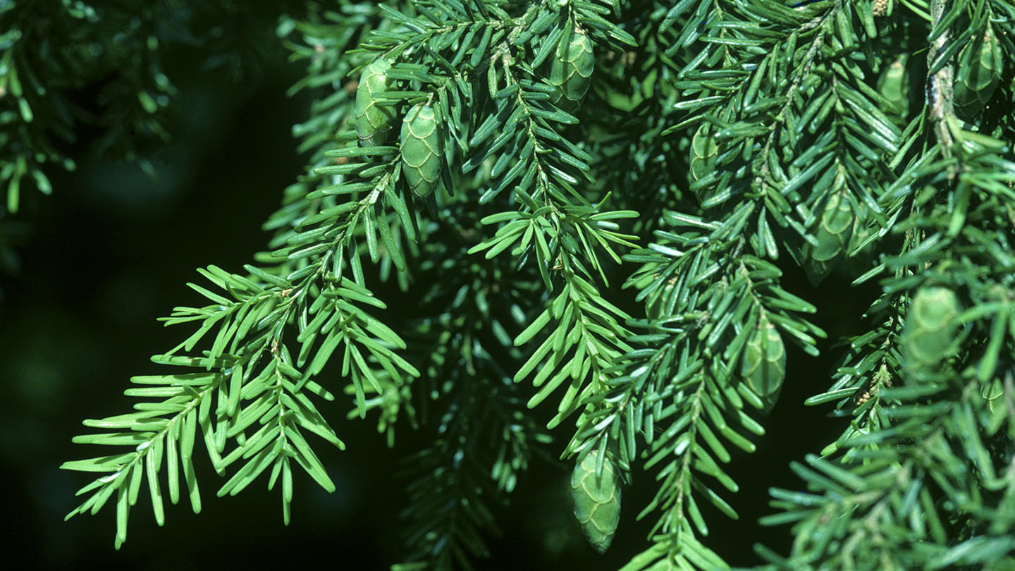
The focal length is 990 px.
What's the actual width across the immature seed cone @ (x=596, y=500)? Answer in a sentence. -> My estimate is 0.8 cm.
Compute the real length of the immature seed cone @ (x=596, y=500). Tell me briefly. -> Roughly 1.9 cm at its longest.
